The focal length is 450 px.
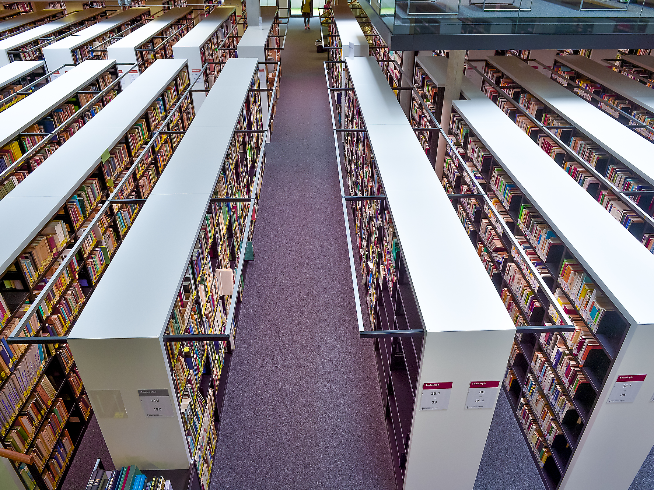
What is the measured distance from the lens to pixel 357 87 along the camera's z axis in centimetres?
628

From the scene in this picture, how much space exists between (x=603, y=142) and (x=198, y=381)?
4.20m

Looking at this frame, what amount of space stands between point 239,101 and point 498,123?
10.2ft

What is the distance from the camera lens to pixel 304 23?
2095 cm

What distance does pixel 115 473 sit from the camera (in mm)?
2697

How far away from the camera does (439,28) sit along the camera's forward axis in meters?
4.99

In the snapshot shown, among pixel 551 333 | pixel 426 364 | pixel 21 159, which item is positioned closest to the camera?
pixel 426 364

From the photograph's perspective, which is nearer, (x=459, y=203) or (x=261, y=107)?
(x=459, y=203)

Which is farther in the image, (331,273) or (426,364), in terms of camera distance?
(331,273)

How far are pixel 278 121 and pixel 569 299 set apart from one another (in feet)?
27.3

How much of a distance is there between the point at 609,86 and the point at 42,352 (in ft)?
22.3

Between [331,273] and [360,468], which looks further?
[331,273]

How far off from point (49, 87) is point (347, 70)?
4.37 metres

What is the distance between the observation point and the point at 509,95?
6.00 metres

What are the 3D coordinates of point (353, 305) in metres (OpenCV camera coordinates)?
(0.31, 0.71, 5.35)

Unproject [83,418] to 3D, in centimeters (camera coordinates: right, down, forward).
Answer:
(-211, 150, 392)

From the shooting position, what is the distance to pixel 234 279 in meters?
4.10

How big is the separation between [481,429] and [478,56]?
6.41 metres

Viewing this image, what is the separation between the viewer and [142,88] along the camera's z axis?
6194 mm

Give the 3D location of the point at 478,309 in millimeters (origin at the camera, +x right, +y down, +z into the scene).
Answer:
(855, 367, 2581)

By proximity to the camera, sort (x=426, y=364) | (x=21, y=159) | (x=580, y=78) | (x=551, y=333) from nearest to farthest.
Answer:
(x=426, y=364)
(x=551, y=333)
(x=21, y=159)
(x=580, y=78)

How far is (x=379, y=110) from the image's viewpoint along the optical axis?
5453 mm

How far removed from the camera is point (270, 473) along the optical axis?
3.65 m
